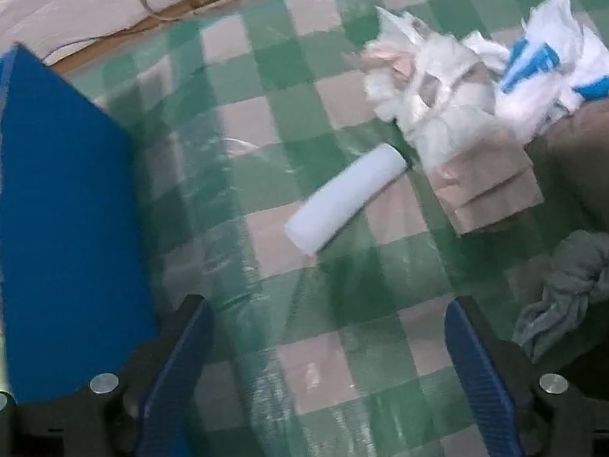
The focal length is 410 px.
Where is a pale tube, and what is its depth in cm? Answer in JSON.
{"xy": [323, 214], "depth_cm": 20.0}
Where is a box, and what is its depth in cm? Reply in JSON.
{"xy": [4, 220], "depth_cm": 12.2}
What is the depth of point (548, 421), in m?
0.063
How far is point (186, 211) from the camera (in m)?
0.221
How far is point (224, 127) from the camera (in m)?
0.229
